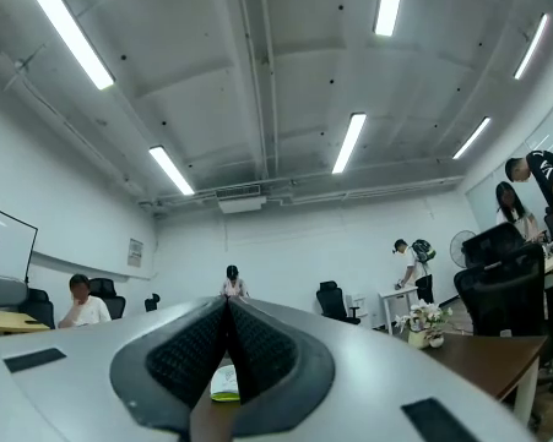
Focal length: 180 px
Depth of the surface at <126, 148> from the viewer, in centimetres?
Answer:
Roughly 231.5 cm from the viewpoint.
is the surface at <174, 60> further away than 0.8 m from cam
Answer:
yes
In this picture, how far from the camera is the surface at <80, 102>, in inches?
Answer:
51.3 in, roughly.
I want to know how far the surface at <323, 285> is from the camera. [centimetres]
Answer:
It's roughly 360.6 cm from the lens.
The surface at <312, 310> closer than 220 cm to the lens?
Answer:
no
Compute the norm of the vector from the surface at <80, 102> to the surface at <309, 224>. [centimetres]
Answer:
Roughly 470.2 cm in a straight line.
